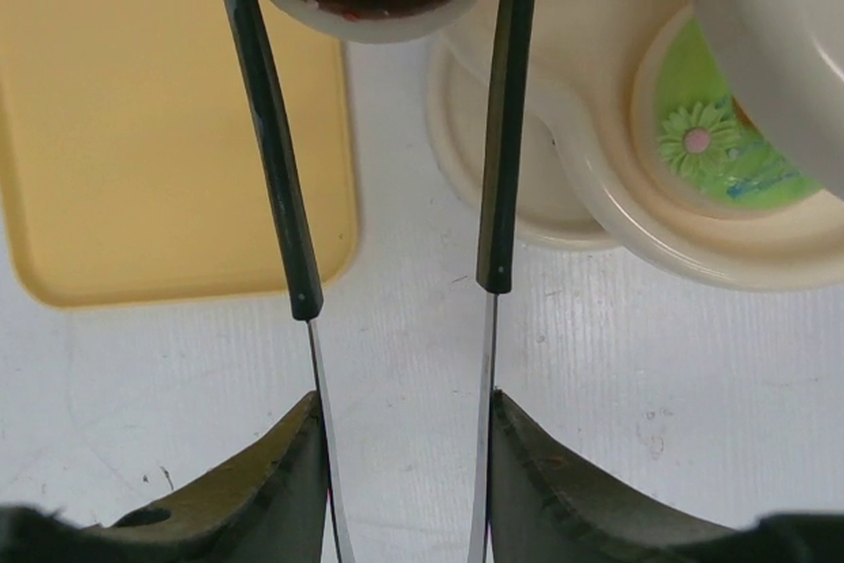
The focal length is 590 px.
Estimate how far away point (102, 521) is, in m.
0.40
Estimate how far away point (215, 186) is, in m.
0.34
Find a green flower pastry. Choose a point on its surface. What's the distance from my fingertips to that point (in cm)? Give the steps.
Where the fingertips would meet: at (409, 402), depth ≈ 14.9 cm
Green flower pastry: at (699, 136), depth ≈ 16.8 cm
Ahead = object depth - fingertip depth = 16.8 - 14.9 = 1.9 cm
Right of the fingertips ≈ 8.4 cm
Down from the fingertips ≈ -7.4 cm
Straight-line distance = √(ahead² + right² + down²) = √(1.9² + 8.4² + (-7.4)²) = 11.4 cm
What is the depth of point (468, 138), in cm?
31.7
